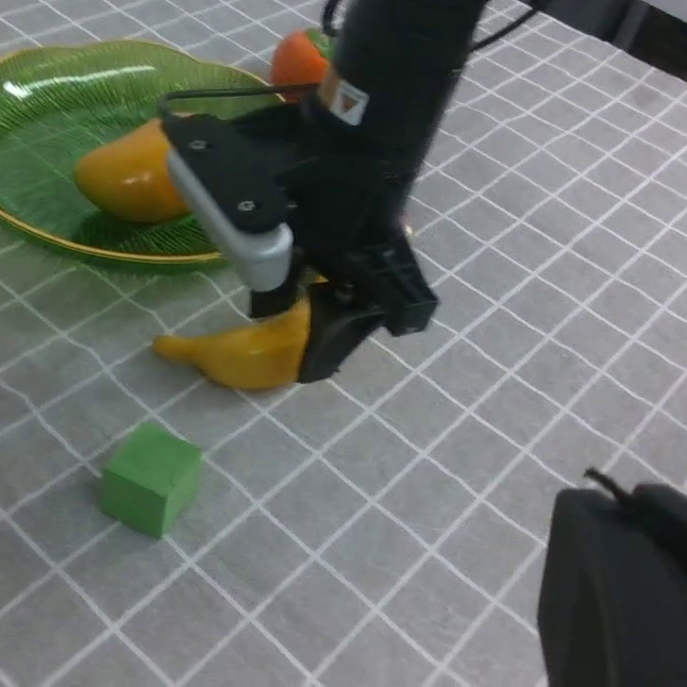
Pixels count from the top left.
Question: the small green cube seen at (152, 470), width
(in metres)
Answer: Around 0.046 m.

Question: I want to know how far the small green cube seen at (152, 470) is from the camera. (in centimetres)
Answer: Around 46.0 cm.

